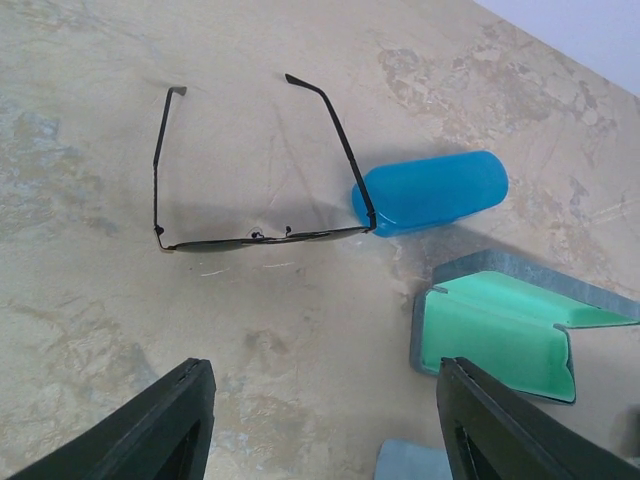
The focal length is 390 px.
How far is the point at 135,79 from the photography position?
0.291 meters

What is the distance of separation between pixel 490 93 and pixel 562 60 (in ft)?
0.621

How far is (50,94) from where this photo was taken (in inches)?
10.37

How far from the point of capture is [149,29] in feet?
1.013

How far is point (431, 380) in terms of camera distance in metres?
0.306

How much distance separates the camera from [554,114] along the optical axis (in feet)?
1.627

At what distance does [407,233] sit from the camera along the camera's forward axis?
1.118 feet

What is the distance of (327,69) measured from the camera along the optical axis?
1.209 ft

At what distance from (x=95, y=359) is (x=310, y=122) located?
241 mm

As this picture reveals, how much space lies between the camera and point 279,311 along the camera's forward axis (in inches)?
10.88

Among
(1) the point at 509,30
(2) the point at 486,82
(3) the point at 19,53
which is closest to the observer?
(3) the point at 19,53

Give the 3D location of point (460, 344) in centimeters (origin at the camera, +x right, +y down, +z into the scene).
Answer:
(11.6, 8.6, 32.4)

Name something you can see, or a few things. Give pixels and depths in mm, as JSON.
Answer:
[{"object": "blue oval case", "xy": [430, 193], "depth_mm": 319}, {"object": "bench", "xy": [90, 300], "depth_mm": 234}, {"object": "rectangular case", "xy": [500, 335], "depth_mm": 344}]

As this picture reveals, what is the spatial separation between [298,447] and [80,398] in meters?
0.134

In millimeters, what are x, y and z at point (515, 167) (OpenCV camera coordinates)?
(215, -82, 431)

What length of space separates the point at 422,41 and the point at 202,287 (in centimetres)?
36.7

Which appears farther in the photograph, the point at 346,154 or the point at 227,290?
the point at 346,154

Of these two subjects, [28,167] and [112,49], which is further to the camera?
[112,49]
